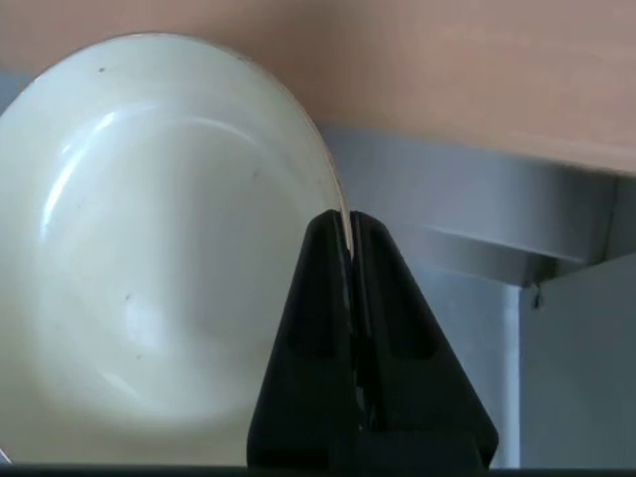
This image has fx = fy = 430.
Q: For this photo, is pixel (559,289) or pixel (418,253) closer to the camera?
[A] pixel (418,253)
[B] pixel (559,289)
A: [B] pixel (559,289)
Q: Looking at this photo, is pixel (592,257) or pixel (452,249) farther from where the picture was taken?
[A] pixel (592,257)
[B] pixel (452,249)
A: [B] pixel (452,249)
Q: Estimate the distance that separates pixel (452,249) and pixel (559,289).
[A] 5.1 in
[B] 9.6 in
A: [B] 9.6 in
Q: If I'm looking through this camera, how far away is pixel (498,194)?
[A] 14.6 in
[B] 21.2 in
[C] 30.6 in
[D] 10.1 in
A: [B] 21.2 in
Q: In this image, is pixel (476,210) over 10 in away from the camera?
[A] No
[B] Yes
A: [B] Yes
Q: how far between pixel (418,253) and pixel (626,202)
[A] 31.7 in
[B] 15.7 in
A: [B] 15.7 in
